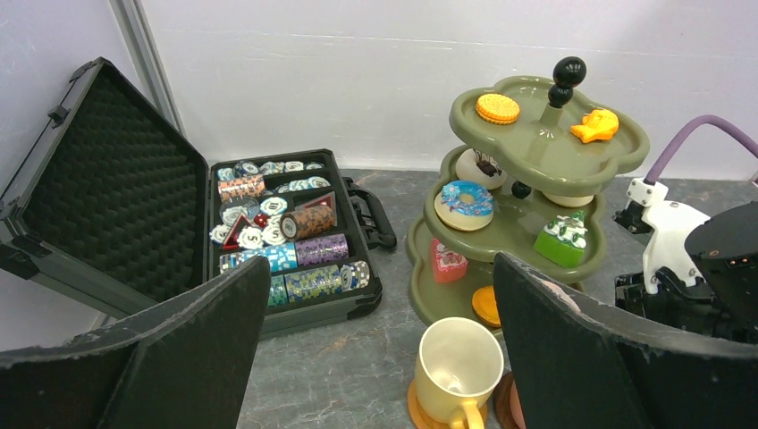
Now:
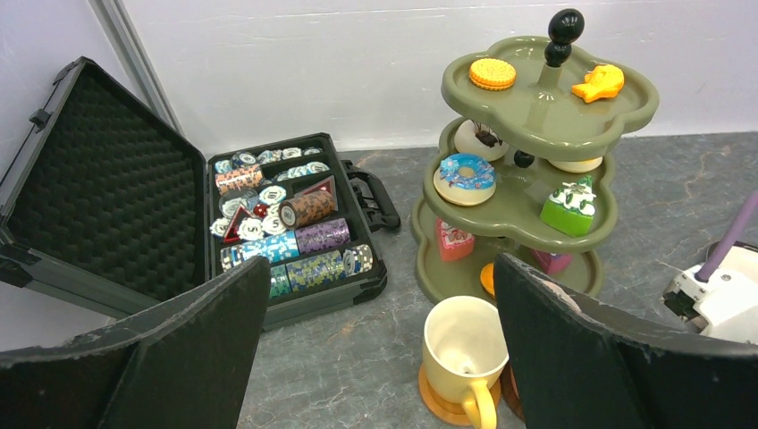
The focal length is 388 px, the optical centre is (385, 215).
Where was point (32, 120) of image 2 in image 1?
[51, 115]
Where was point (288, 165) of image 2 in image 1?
[290, 178]
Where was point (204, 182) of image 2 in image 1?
[206, 188]
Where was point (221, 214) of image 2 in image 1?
[221, 221]
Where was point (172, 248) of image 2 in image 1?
[172, 251]
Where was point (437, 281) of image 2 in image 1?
[430, 302]
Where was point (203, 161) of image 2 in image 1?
[206, 167]
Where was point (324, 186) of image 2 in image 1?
[324, 201]
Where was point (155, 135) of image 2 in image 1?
[162, 138]
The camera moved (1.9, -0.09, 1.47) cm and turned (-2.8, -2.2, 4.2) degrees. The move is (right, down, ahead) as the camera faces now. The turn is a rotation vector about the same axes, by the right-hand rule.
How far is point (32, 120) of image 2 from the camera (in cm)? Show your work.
In image 1: (51, 115)
Lens distortion: small
Corrected for the turn = (51, 115) rotated by (2.8, 2.2, -4.2) degrees = (65, 122)
Disparity in x = 65 − 32 = 33 px
Pixels from centre = 65 − 385 = -320 px
Depth = (focal length × move right − pixels from centre × move ahead) ÷ disparity = (388 × 1.9 − (-320) × 1.47) ÷ 33 = (737.2 − (-470.4)) ÷ 33 = 1207.6 ÷ 33 = 36.6 cm
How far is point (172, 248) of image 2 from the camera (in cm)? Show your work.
In image 1: (172, 251)
Lens distortion: small
Corrected for the turn = (172, 251) rotated by (2.8, 2.2, -4.2) degrees = (194, 246)
Disparity in x = 194 − 172 = 22 px
Pixels from centre = 194 − 385 = -191 px
Depth = (focal length × move right − pixels from centre × move ahead) ÷ disparity = (388 × 1.9 − (-191) × 1.47) ÷ 22 = (737.2 − (-280.77)) ÷ 22 = 1017.97 ÷ 22 = 46.3 cm
